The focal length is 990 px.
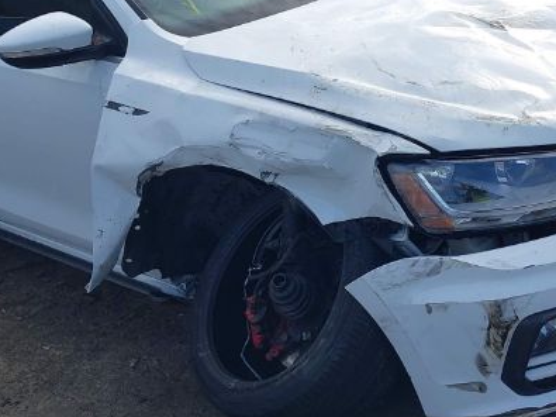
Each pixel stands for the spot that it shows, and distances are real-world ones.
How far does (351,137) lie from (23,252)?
278cm

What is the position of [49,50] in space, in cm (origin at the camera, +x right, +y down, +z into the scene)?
(-72, -50, 317)

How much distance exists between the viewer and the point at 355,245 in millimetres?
2563

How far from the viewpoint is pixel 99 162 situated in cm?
314

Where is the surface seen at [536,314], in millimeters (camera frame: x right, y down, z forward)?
(618, 253, 2354)

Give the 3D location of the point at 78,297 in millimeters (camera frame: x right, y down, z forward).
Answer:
(-842, 373, 4301)

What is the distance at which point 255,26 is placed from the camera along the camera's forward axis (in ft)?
10.2

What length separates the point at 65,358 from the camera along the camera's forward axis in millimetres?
3864

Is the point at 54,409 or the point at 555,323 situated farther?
the point at 54,409

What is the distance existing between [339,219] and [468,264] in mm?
359

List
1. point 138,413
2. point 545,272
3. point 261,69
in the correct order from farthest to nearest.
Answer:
point 138,413 > point 261,69 > point 545,272

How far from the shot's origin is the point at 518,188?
242 cm

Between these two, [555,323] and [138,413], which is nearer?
[555,323]

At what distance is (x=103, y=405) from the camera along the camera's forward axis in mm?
3508

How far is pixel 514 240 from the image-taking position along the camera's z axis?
244 cm

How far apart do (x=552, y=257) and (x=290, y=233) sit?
0.79 metres

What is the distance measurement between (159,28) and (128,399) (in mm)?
1277

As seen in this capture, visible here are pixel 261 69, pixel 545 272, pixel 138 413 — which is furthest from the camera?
pixel 138 413

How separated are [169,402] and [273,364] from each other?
1.86ft

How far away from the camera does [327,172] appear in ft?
8.42

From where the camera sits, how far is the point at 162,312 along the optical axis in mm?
4038

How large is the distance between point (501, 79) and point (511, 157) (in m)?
0.29

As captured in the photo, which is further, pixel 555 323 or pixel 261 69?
pixel 261 69
